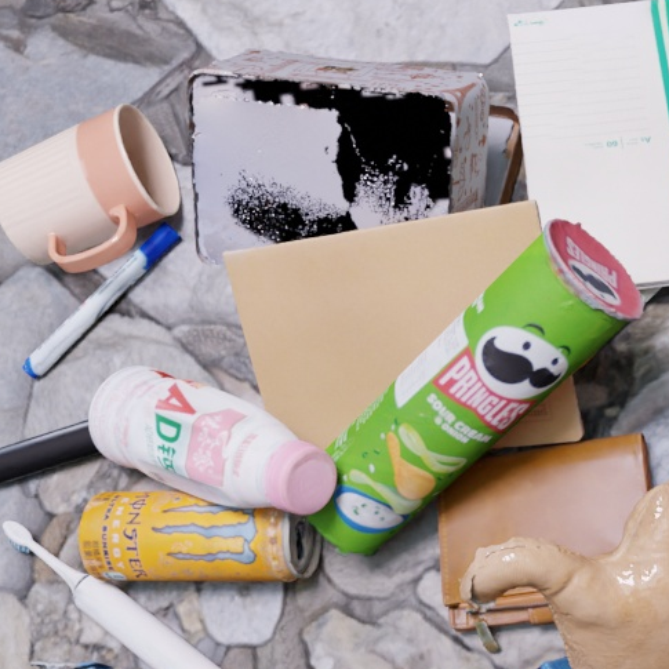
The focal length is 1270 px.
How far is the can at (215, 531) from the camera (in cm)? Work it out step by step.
Edge pixels: (78, 537), (319, 535)
True size across the view ≈ 15.3 cm
Size in the image = √((319 − 78)² + (537 − 535)²) = 241 px
Distance from the camera = focal length × true size ÷ size in the image = 1270 × 15.3 ÷ 241 = 80.6 cm
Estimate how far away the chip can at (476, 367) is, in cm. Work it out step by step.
Edge pixels: (325, 538), (611, 252)
True size across the view ≈ 23.3 cm
Size in the image = √((611 − 325)² + (538 − 252)²) = 404 px
Distance from the camera = focal length × true size ÷ size in the image = 1270 × 23.3 ÷ 404 = 73.2 cm
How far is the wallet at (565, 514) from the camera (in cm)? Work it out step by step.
Edge pixels: (499, 453), (499, 652)
True size across the view ≈ 11.8 cm
Size in the image = 652 − 453 = 199 px
Distance from the camera = focal length × true size ÷ size in the image = 1270 × 11.8 ÷ 199 = 75.3 cm
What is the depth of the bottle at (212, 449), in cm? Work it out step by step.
Edge pixels: (94, 393), (333, 495)
True size across the view ≈ 16.0 cm
Size in the image = √((333 − 94)² + (495 − 393)²) = 260 px
Distance from the camera = focal length × true size ÷ size in the image = 1270 × 16.0 ÷ 260 = 78.2 cm
